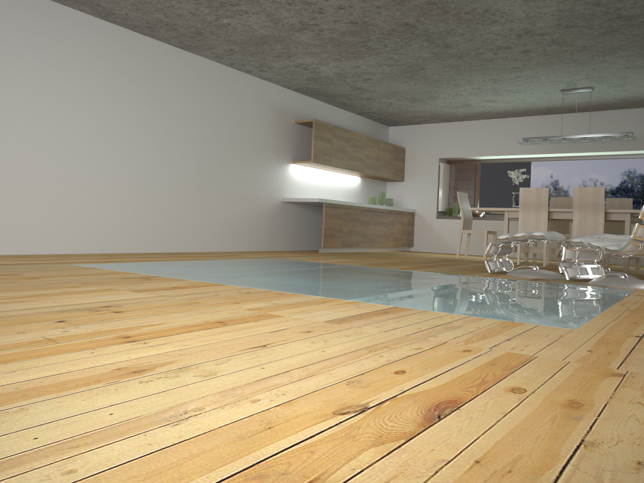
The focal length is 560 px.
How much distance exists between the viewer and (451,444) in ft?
3.23

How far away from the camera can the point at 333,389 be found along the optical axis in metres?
1.29

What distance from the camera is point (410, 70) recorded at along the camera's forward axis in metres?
7.16

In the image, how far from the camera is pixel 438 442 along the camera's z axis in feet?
3.26

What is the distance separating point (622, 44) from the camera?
5887mm

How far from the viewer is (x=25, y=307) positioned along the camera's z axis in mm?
2243

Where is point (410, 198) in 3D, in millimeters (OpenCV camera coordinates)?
(1717, -512, 10830)

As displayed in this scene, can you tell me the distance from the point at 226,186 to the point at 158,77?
5.44 ft

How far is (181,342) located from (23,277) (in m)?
2.08

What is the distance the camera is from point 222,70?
728cm

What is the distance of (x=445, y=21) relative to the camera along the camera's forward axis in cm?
547

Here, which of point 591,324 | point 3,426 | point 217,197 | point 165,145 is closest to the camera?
point 3,426

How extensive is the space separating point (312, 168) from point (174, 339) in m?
7.37

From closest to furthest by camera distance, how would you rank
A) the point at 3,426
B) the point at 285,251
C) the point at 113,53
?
the point at 3,426, the point at 113,53, the point at 285,251

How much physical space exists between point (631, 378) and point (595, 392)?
0.76ft

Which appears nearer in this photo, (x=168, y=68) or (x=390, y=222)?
(x=168, y=68)

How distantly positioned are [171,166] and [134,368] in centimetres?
551

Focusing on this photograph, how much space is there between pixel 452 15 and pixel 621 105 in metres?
4.69

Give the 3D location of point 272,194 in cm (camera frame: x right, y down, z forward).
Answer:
(-73, -45, 821)

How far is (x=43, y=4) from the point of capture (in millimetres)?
5314

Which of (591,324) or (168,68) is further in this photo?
(168,68)

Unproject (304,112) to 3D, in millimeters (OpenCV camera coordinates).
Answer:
(-282, -1772, 8780)

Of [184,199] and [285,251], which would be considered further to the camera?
[285,251]
